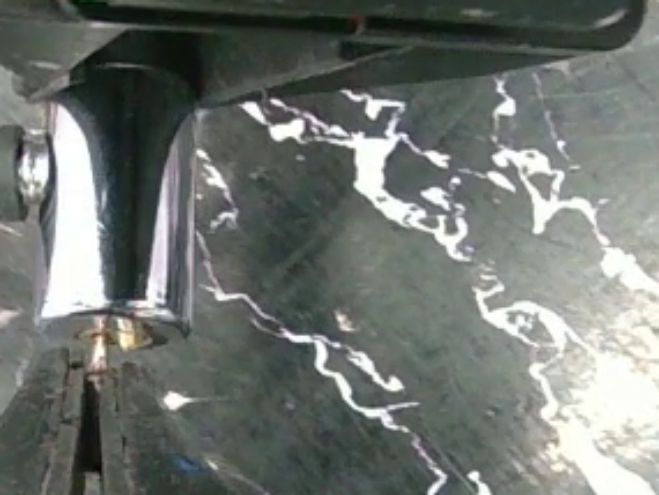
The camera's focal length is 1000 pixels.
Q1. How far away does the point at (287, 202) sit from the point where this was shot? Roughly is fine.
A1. 0.24 metres

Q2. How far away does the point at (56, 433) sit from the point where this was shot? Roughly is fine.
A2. 0.11 metres

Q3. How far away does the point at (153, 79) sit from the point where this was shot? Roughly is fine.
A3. 0.15 metres

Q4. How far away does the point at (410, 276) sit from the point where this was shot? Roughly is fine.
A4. 0.24 metres

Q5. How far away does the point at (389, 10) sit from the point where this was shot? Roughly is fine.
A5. 0.09 metres

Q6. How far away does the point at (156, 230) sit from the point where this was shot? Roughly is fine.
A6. 0.15 metres

